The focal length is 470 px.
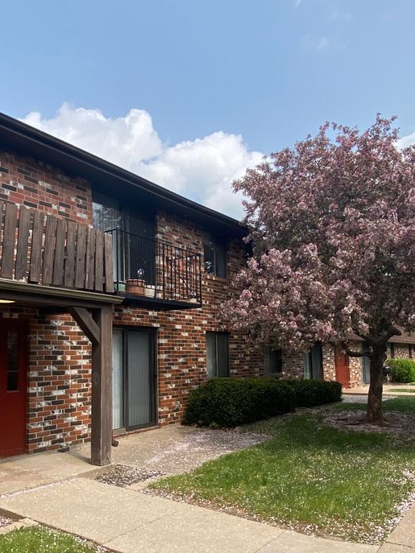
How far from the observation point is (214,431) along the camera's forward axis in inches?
397

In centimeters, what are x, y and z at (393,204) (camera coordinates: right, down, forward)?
(337, -127, 878)

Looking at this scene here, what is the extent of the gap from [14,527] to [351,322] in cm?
587

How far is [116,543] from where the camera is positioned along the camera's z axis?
4.04 metres

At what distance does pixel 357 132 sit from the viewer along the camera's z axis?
33.7 ft

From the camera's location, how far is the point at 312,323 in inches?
319

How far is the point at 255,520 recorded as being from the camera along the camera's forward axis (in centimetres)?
470

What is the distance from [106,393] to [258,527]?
10.5 ft

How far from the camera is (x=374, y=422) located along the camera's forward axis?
35.3 ft

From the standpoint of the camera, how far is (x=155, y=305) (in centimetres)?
974

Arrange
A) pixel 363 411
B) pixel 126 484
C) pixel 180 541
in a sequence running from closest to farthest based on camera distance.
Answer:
1. pixel 180 541
2. pixel 126 484
3. pixel 363 411

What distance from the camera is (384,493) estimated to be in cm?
550

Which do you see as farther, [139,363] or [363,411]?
[363,411]

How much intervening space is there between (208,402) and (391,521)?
20.4 feet

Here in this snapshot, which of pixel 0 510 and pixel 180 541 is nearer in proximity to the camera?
pixel 180 541

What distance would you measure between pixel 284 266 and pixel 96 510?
5.44m

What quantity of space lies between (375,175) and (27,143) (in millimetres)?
6505

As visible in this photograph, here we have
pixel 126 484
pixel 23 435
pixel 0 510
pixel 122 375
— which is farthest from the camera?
pixel 122 375

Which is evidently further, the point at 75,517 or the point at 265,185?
the point at 265,185

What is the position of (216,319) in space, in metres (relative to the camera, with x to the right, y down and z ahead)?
(0.22, 1.16, 12.21)

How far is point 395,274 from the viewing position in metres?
8.04

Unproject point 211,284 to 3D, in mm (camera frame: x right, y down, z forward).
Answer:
(97, 244, 12474)

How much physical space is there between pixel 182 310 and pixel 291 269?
339 centimetres
